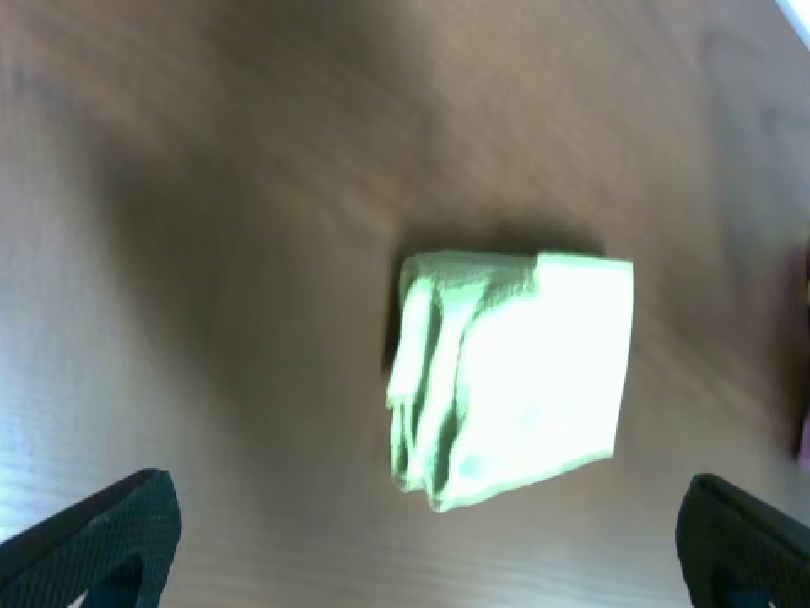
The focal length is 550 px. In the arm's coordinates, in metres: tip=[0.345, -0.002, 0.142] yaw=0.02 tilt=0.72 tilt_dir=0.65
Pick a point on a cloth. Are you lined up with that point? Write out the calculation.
Cloth: at (510, 363)
Where the gripper would land if lowered vertically: (199, 365)
Gap right in the picture ≈ 0.127 m
Gap up in the picture ≈ -0.004 m
Picture right, in the arm's axes = (cos(yaw), sin(yaw)) = (cos(0.02), sin(0.02)) = (1.000, 0.020)
Picture up, in the arm's axes = (-sin(yaw), cos(yaw)) = (-0.020, 1.000)
Move = gap right × picture right + gap up × picture up = 0.127 × (1.000, 0.020) + (-0.004) × (-0.020, 1.000) = (0.127, -0.001) m
New position = tip + move = (0.345, -0.002) + (0.127, -0.001) = (0.472, -0.003) m
Distance to move = √(0.127² + (-0.001)²) = 0.127 m
Lined up (within 0.02 m)? 0.127 ≥ 0.02, so no
